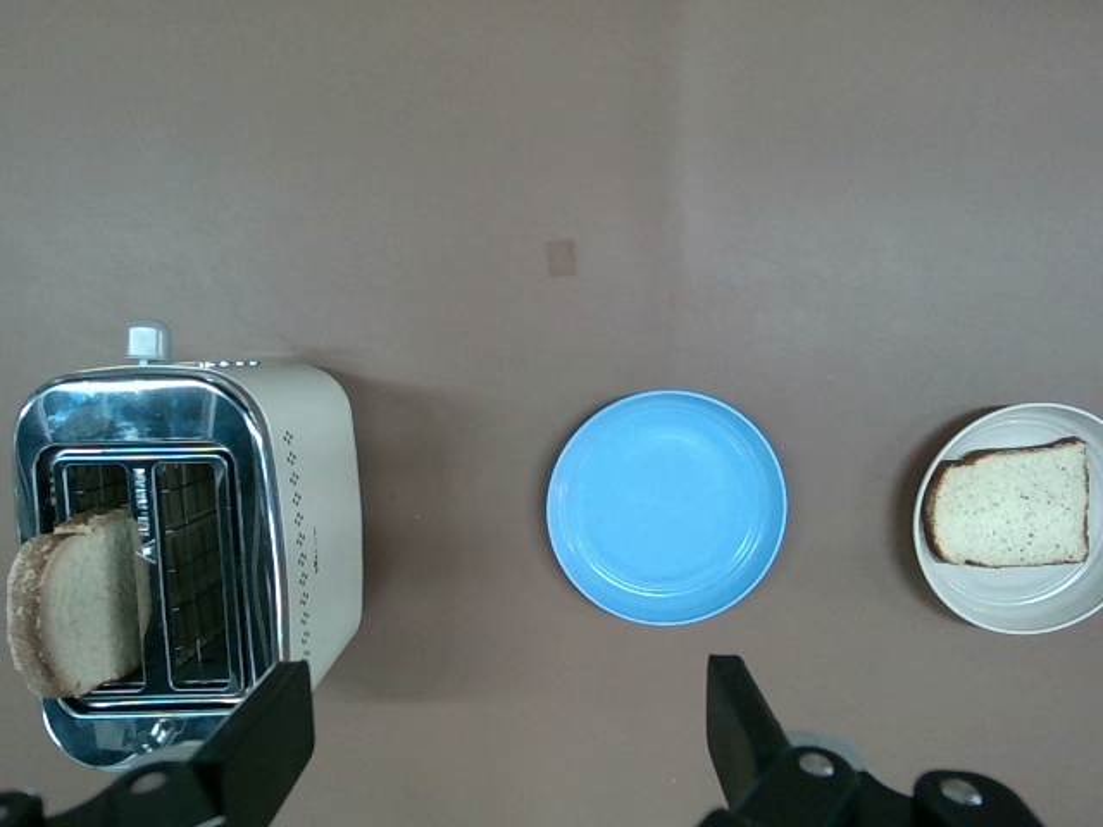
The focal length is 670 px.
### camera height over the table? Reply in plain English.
The camera is at 56.3cm.

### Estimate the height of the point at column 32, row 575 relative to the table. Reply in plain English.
It's 22.1cm up.

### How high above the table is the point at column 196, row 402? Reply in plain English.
Its height is 18.2cm.

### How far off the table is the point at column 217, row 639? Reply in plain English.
It's 16.0cm up.

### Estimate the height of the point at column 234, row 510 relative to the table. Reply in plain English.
It's 17.8cm up.

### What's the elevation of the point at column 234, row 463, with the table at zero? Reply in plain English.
Its height is 17.9cm.

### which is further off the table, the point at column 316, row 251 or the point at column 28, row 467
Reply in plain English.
The point at column 28, row 467 is higher.

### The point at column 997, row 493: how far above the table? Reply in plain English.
Its height is 1.8cm.

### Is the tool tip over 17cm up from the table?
Yes

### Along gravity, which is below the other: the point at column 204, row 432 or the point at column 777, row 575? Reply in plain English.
It's the point at column 777, row 575.

